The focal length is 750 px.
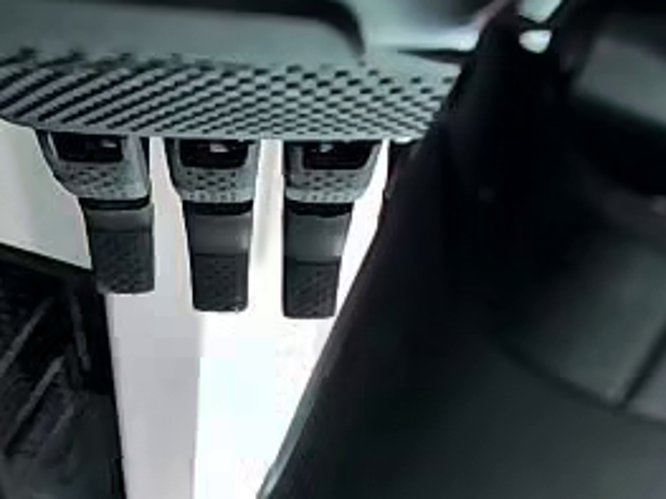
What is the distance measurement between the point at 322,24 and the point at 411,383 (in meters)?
0.02

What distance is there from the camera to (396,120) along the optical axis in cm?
9.7

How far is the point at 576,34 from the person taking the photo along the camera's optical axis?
0.05 m

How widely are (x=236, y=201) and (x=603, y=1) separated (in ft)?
0.38

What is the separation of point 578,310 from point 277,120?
6.0 centimetres

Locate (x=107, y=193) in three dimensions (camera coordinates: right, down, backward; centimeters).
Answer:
(-4.3, -1.1, -14.6)

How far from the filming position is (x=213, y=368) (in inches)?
12.06

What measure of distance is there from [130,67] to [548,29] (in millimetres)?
44

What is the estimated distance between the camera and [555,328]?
0.143ft

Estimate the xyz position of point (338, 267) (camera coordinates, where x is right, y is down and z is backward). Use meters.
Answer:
(0.001, 0.005, -0.186)

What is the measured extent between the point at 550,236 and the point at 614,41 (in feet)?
0.04

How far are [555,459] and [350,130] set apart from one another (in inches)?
2.59

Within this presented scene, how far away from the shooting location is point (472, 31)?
5.3cm

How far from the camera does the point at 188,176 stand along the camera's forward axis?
0.483 ft

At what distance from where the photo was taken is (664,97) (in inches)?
1.77

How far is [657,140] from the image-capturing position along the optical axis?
4.5 centimetres

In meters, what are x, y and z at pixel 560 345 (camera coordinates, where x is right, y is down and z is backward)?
(0.013, 0.006, -0.044)

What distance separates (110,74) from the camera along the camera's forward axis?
85 millimetres
